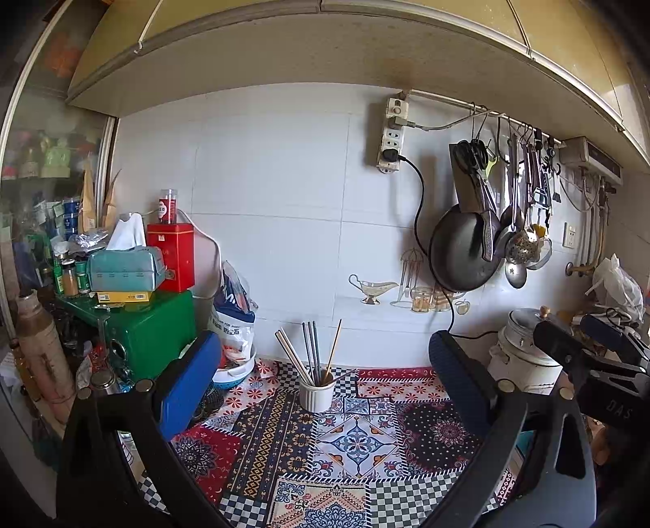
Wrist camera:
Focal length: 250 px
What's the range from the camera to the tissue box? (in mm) 466 mm.
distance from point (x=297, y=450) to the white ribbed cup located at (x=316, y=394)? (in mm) 149 mm.
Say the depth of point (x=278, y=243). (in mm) 653 mm.
